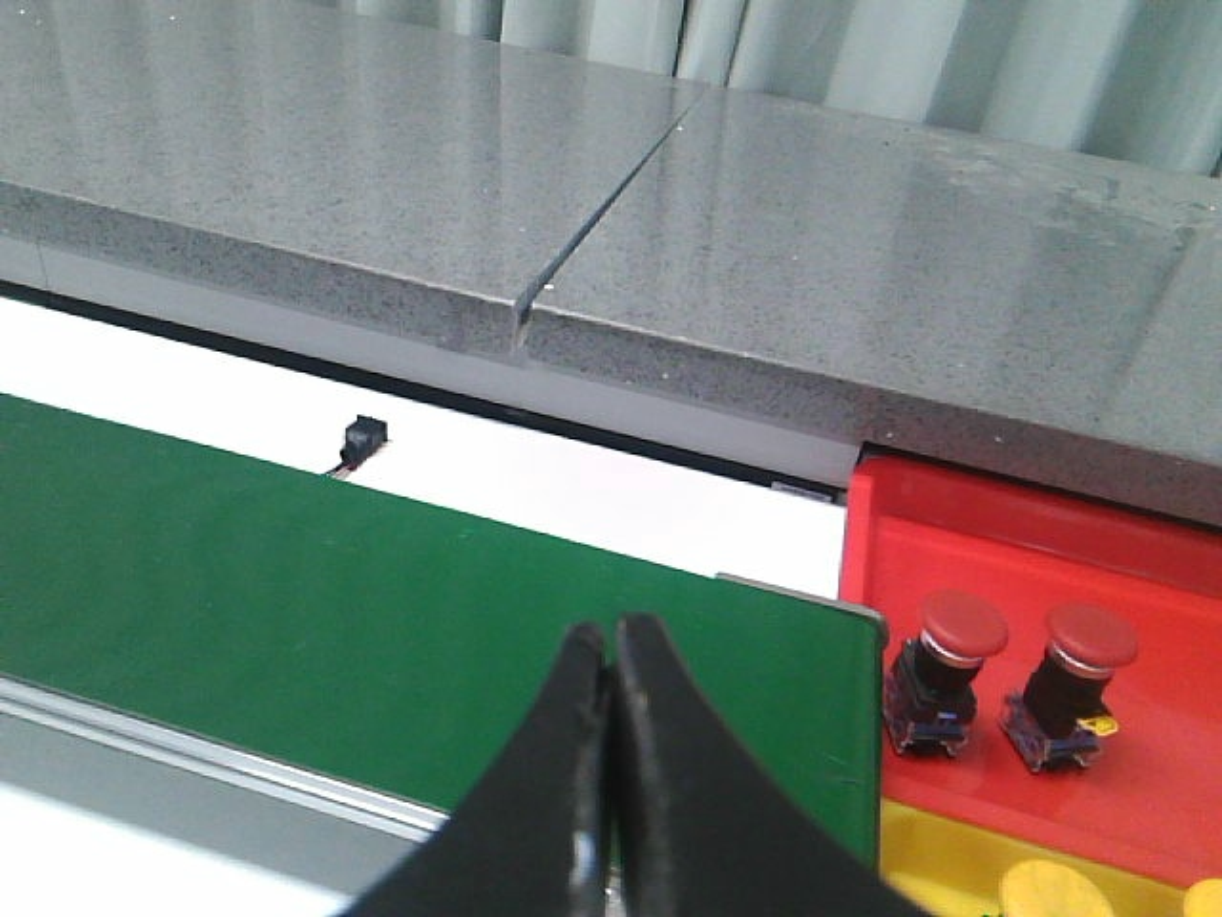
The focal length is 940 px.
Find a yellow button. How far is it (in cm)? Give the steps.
Pixel: (1037, 887)
Edge pixels: (1001, 888), (1096, 888)
Size in the image = 1096 - 1001 = 95 px
True size ≈ 3.2 cm
Depth = focal length · true size / size in the image = 940 · 3.2 / 95 = 31.7 cm
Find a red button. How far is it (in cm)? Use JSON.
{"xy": [1096, 639], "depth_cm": 41.1}
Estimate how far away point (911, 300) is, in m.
0.651
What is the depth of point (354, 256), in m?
0.605
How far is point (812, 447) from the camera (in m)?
0.592
